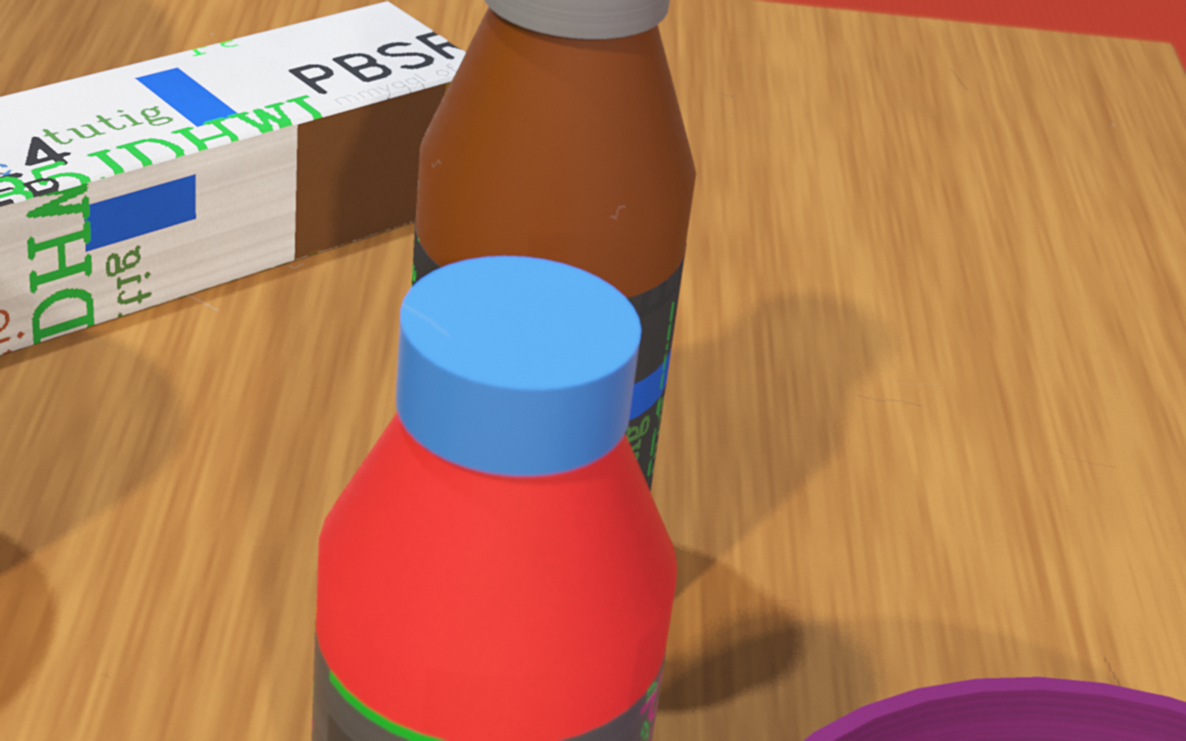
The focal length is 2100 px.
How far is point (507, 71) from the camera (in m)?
0.328
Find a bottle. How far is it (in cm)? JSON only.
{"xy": [498, 526], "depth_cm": 25.9}
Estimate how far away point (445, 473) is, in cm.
26.0
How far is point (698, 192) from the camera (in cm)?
54.4
